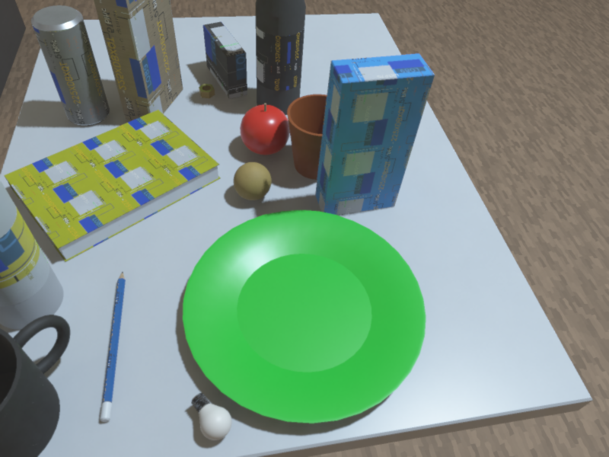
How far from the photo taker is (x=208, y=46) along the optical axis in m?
0.683

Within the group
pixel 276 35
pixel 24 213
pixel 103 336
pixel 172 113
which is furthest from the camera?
pixel 172 113

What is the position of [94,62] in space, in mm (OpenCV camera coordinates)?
(-251, -198, 579)

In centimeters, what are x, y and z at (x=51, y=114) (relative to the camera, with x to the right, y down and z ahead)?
(-33.0, -14.8, 63.1)

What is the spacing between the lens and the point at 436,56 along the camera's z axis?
2.135 metres

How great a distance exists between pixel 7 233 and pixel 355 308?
0.301 m

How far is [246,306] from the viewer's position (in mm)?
462

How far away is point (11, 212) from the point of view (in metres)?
0.365

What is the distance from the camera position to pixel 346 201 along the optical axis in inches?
21.06

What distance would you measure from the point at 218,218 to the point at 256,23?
0.241m

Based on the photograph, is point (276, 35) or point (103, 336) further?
point (276, 35)

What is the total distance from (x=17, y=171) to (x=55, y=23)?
166 millimetres

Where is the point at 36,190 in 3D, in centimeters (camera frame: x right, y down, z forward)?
(-28.4, -4.0, 51.4)

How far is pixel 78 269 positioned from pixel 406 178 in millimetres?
383

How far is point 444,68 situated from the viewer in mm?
2075

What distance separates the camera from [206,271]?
0.470 metres

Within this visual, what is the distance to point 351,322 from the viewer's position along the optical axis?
0.458m

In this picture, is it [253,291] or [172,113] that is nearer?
[253,291]

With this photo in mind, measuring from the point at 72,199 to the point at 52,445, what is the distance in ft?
0.799

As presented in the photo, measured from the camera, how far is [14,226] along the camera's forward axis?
0.369 metres

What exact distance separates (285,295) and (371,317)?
0.284 feet

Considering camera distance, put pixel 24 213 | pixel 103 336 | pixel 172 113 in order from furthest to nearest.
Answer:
1. pixel 172 113
2. pixel 24 213
3. pixel 103 336

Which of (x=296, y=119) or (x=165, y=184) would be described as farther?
(x=296, y=119)
